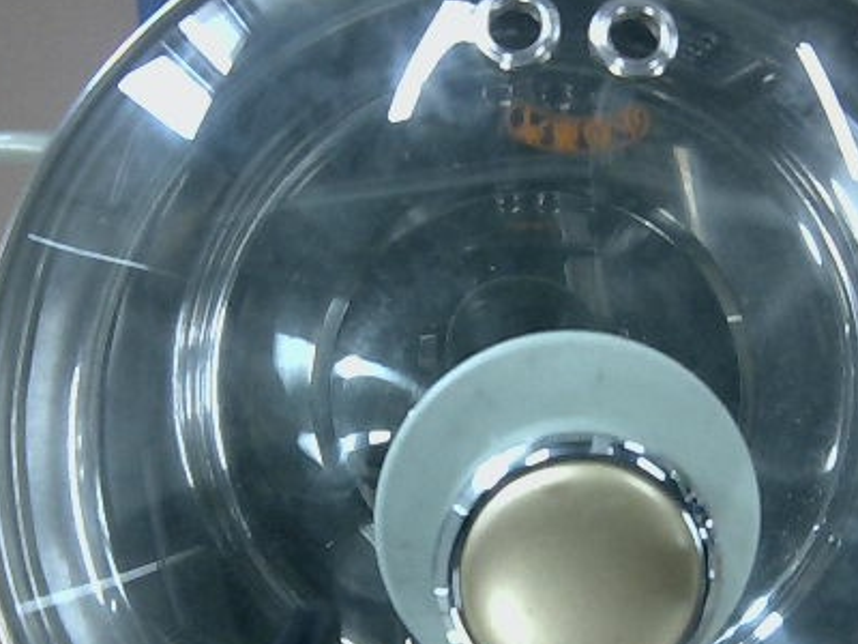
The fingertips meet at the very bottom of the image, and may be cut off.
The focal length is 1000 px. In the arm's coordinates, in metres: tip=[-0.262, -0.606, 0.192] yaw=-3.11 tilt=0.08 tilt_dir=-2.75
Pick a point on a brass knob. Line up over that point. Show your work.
Brass knob: at (582, 584)
Going straight down, the gripper lands at: (615, 641)
Gap right in the image ≈ -0.006 m
Gap up in the image ≈ 0.011 m
Image right, in the arm's axes = (cos(yaw), sin(yaw)) = (cos(-3.11), sin(-3.11)) = (-1.000, -0.032)
Image up, in the arm's axes = (-sin(yaw), cos(yaw)) = (0.032, -1.000)
Move = gap right * image right + gap up * image up = -0.006 * (-1.000, -0.032) + 0.011 * (0.032, -1.000) = (0.006, -0.011) m
Target = tip + move = (-0.262, -0.606) + (0.006, -0.011) = (-0.256, -0.617) m
Length of the move = sqrt(0.006^2 + (-0.011)^2) = 0.013 m
Lined up before the move (within 0.02 m)? 0.013 < 0.02, so yes
